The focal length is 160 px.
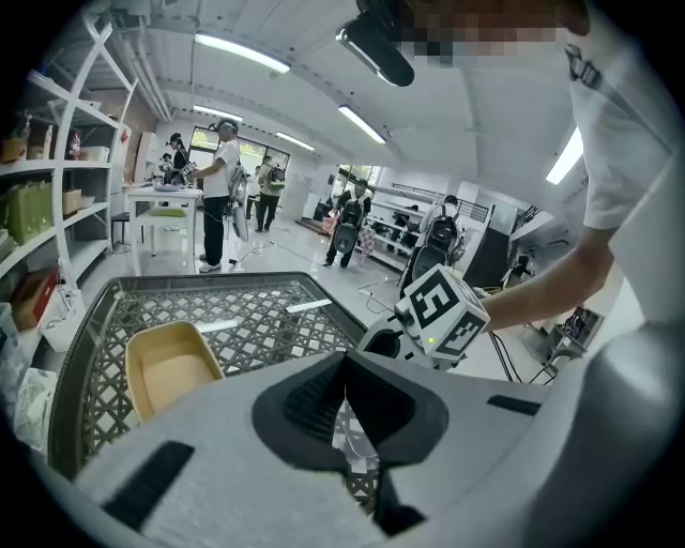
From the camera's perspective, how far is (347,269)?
9.143 feet

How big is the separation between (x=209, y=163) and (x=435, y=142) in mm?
6132

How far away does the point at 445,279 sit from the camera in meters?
0.156

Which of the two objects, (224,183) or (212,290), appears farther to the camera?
(224,183)

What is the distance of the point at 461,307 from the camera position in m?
0.127

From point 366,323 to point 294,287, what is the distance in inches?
47.29

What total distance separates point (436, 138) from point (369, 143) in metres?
1.793

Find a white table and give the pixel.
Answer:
[161,199]

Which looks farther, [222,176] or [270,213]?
[270,213]

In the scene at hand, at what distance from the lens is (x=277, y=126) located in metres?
3.173

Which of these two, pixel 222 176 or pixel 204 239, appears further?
pixel 204 239

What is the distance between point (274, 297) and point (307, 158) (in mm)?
6119

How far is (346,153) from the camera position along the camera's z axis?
4282 mm

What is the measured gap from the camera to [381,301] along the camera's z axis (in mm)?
2051

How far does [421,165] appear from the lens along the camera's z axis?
3373 mm

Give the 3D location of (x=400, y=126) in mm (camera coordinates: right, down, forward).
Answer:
(1087, -2677, 2302)

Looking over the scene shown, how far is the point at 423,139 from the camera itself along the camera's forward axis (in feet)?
7.965

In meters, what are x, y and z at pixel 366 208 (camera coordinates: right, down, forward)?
(0.385, -0.994, 2.439)
